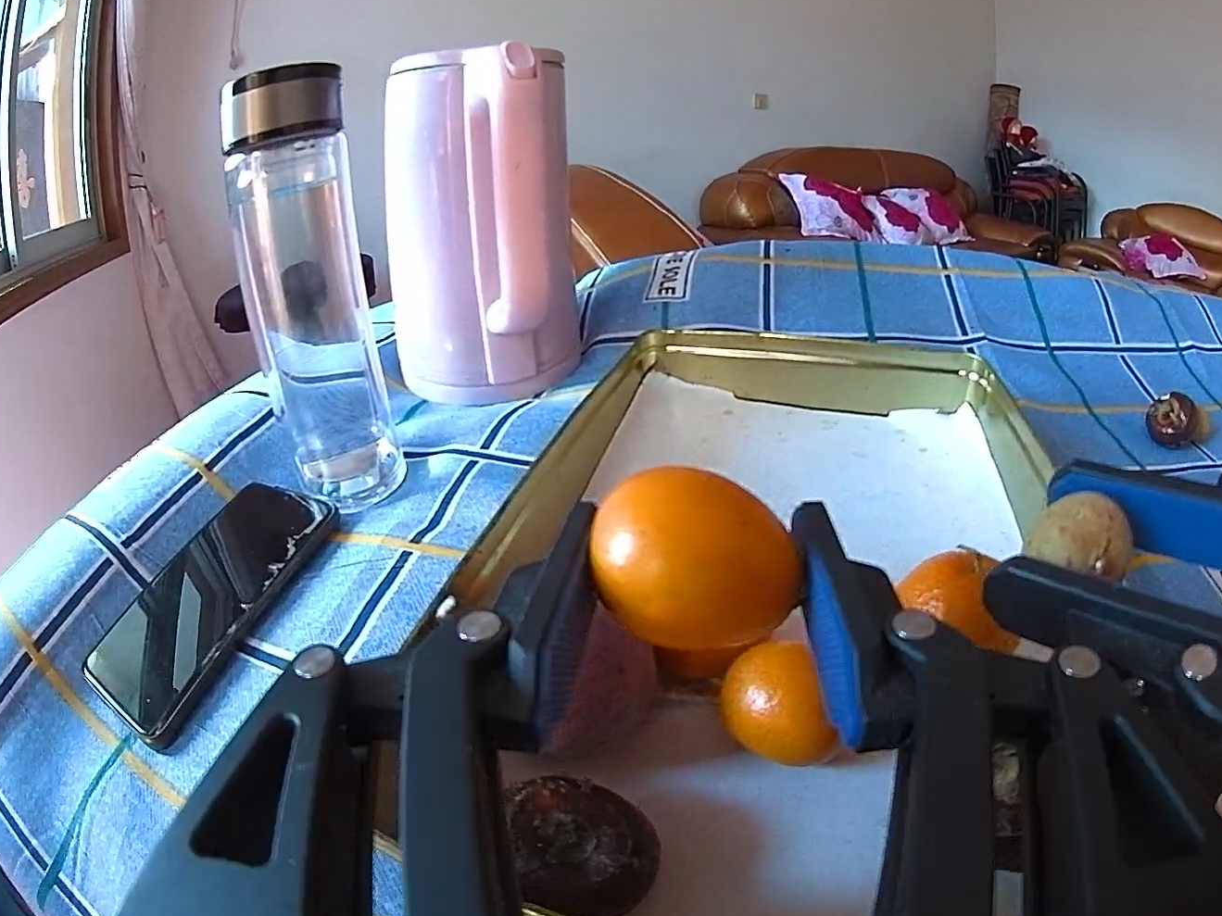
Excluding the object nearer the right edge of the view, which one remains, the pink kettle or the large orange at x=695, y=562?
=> the pink kettle
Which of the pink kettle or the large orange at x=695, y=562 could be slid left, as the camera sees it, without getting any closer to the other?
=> the pink kettle
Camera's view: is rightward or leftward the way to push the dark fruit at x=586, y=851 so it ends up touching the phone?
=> leftward
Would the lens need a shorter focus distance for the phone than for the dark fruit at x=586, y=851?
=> no
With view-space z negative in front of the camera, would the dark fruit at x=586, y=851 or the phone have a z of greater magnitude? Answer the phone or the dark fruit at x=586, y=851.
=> the phone
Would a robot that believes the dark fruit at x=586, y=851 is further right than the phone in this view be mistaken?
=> no
